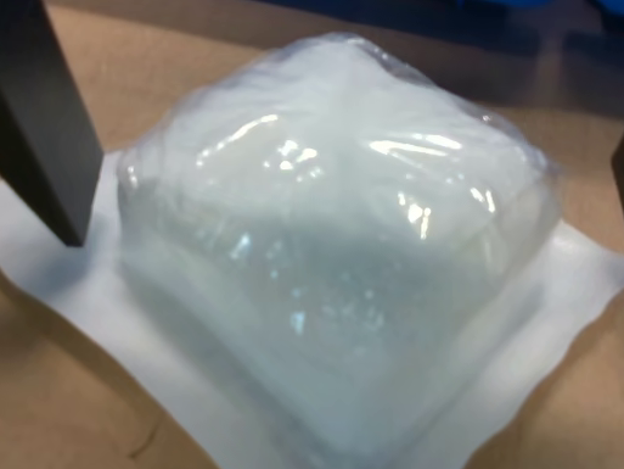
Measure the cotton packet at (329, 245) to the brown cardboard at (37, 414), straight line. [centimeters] approx. 4.7 cm
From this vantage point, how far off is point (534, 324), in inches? approx. 4.4 in
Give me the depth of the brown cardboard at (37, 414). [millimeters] approx. 104 mm
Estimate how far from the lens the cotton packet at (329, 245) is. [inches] approx. 3.7 in
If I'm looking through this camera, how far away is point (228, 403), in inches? approx. 3.9 in
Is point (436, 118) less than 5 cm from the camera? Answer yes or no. no
